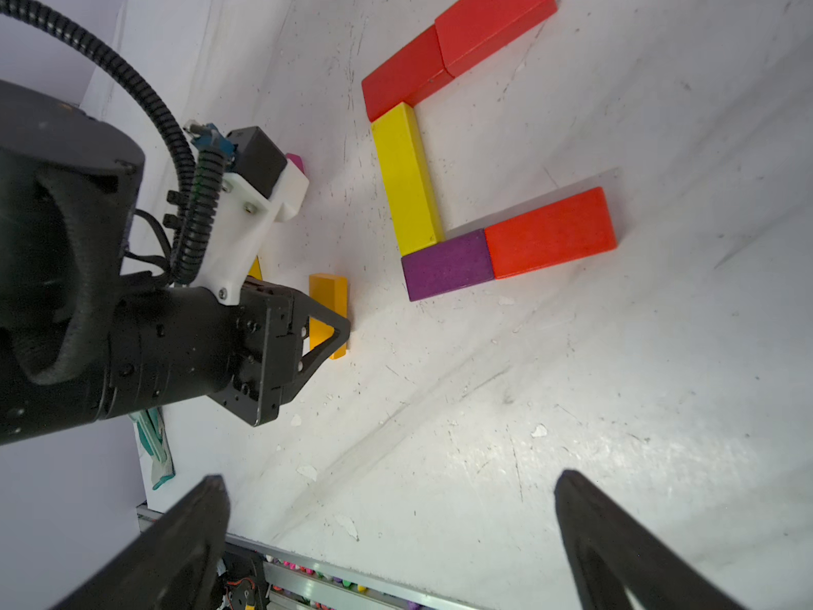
Distance from the long yellow block at column 405, row 181 to the purple block at column 449, row 266? Answer in a sentence. -> The purple block at column 449, row 266 and the long yellow block at column 405, row 181 are 2.4 in apart.
How far off is the long yellow block at column 405, row 181 from whoever took this picture? Answer in a sentence. -> Measured from the camera, the long yellow block at column 405, row 181 is 9.1 in away.
Could you work out the distance between the orange block at column 327, row 292 and the red-orange block at column 550, row 233? Answer in a sentence. -> A string stretched from the orange block at column 327, row 292 to the red-orange block at column 550, row 233 would measure 6.6 in.
Please tell me how long the long yellow block at column 405, row 181 is. Answer in a sentence. -> The actual length of the long yellow block at column 405, row 181 is close to 3.6 in.
will need to grip the long yellow block at column 405, row 181, how wide is it
Answer in a sentence. -> A gripper closing on the long yellow block at column 405, row 181 needs an opening of about 1.2 in.
